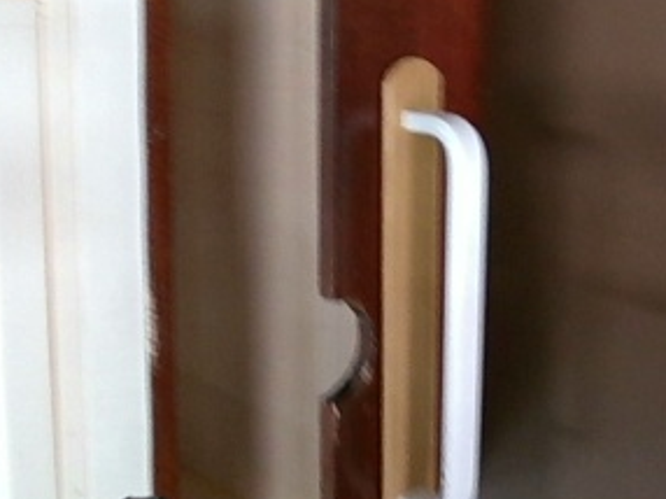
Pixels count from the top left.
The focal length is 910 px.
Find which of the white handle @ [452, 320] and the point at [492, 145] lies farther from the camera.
The point at [492, 145]
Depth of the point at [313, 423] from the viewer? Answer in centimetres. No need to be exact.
Around 50 cm
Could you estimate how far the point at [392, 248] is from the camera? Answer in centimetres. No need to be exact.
Around 35 cm
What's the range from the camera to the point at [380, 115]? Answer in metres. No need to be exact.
Around 0.34 m
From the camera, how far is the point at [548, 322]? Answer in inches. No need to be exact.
Around 20 in
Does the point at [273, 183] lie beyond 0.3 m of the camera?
Yes
